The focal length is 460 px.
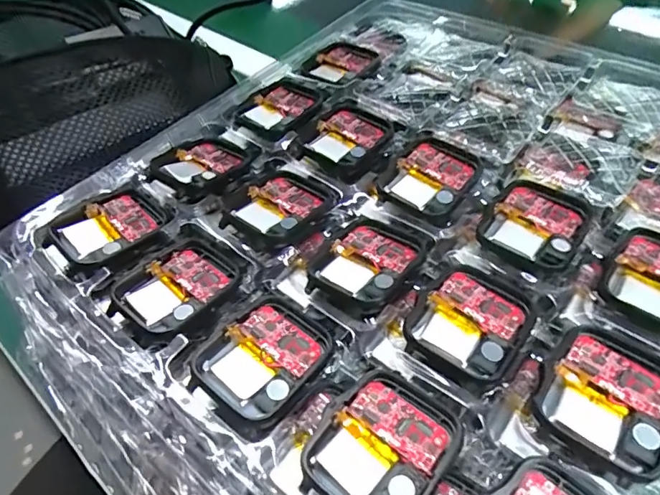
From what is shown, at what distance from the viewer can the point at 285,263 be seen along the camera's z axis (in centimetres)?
19.5

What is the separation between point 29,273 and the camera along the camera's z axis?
0.686 ft

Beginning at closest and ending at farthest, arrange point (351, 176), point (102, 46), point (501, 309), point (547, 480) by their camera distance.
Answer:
point (547, 480)
point (501, 309)
point (351, 176)
point (102, 46)

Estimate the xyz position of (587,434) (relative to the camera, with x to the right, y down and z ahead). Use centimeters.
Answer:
(7.8, 5.7, 14.0)

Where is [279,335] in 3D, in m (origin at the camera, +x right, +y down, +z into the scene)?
(-0.019, 0.032, 0.169)

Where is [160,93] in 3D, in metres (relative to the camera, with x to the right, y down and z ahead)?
(-0.123, -0.111, 0.334)

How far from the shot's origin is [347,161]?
0.226m

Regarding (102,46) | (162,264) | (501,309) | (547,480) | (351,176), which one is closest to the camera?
(547,480)

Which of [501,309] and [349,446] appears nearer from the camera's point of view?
[349,446]

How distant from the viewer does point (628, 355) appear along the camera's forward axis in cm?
15.4

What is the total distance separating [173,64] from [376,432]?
0.310 metres

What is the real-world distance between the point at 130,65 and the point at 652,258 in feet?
1.030

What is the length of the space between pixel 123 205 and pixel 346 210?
0.104 meters

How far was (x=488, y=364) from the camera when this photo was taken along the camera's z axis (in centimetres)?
15.6

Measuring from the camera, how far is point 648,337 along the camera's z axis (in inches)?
6.23

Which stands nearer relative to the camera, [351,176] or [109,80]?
[351,176]

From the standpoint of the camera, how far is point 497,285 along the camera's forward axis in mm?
177

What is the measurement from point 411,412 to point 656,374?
8.0cm

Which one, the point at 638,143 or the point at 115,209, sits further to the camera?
the point at 638,143

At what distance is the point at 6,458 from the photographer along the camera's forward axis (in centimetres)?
90.1

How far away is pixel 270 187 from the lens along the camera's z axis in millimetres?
217

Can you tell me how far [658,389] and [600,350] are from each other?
0.019 meters

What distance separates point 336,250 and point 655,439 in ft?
0.401
